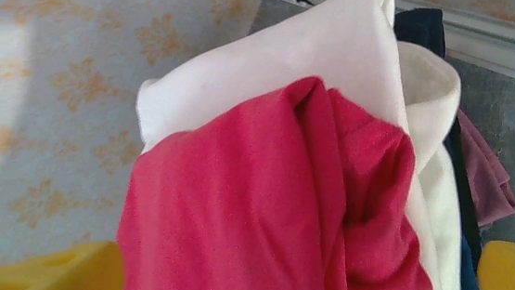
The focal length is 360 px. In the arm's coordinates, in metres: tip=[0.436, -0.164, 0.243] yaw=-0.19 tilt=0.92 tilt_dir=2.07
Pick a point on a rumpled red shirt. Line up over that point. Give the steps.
Rumpled red shirt: pixel (270, 228)
Going straight down, the gripper lands at: (370, 245)
Offset right in the image ≈ -0.025 m
Offset up in the image ≈ 0.005 m
Image right, in the arm's axes = (cos(yaw), sin(yaw)) = (cos(-0.19), sin(-0.19)) = (0.982, -0.189)
Image up, in the arm's axes = (-sin(yaw), cos(yaw)) = (0.189, 0.982)
Move = offset right × image right + offset up × image up = -0.025 × (0.982, -0.189) + 0.005 × (0.189, 0.982) = (-0.024, 0.010) m
Goal = tip + move = (0.436, -0.164) + (-0.024, 0.010) = (0.412, -0.154) m
Length of the move = √((-0.024)² + 0.010²) = 0.026 m
Lined up to begin with (within 0.02 m)? 0.026 ≥ 0.02, so no
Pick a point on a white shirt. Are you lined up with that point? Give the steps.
White shirt: pixel (315, 42)
Going straight down, the gripper lands at: (370, 245)
Offset right in the image ≈ -0.044 m
Offset up in the image ≈ 0.095 m
Image right, in the arm's axes = (cos(yaw), sin(yaw)) = (cos(-0.19), sin(-0.19)) = (0.982, -0.189)
Image up, in the arm's axes = (-sin(yaw), cos(yaw)) = (0.189, 0.982)
Move = offset right × image right + offset up × image up = -0.044 × (0.982, -0.189) + 0.095 × (0.189, 0.982) = (-0.025, 0.102) m
Goal = tip + move = (0.436, -0.164) + (-0.025, 0.102) = (0.411, -0.062) m
Length of the move = √((-0.025)² + 0.102²) = 0.105 m
Lined up (within 0.02 m)? 0.105 ≥ 0.02, so no
